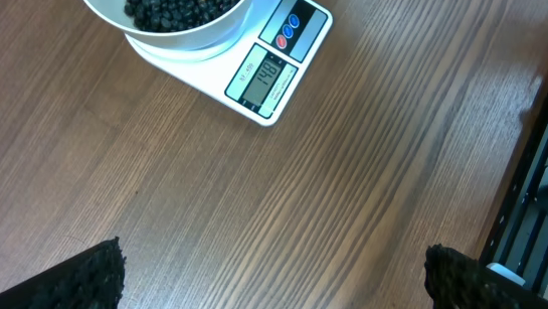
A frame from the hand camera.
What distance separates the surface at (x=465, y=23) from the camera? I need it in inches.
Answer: The depth is 15.0 in.
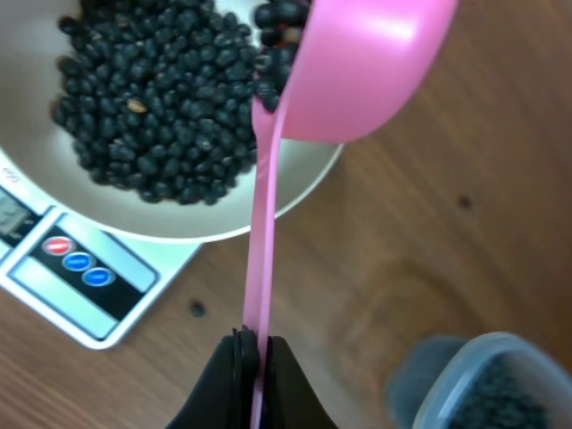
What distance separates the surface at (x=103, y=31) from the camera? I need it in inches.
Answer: The depth is 7.6 in.
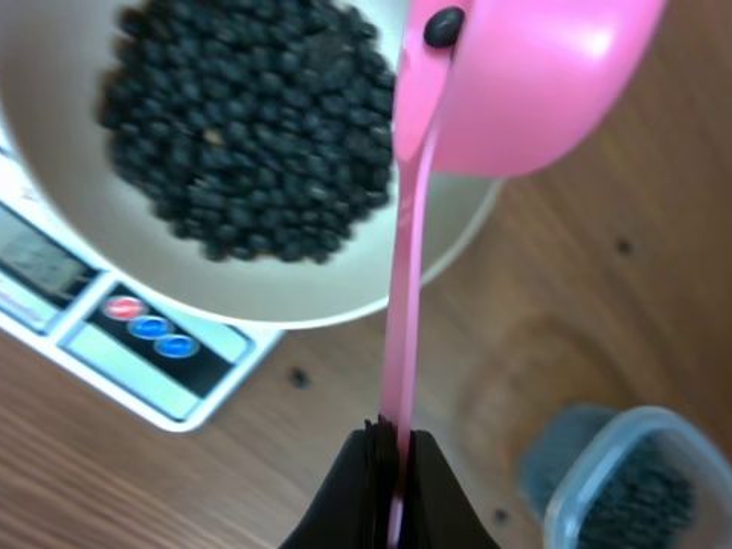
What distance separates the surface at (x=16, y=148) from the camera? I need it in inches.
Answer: The depth is 5.5 in.
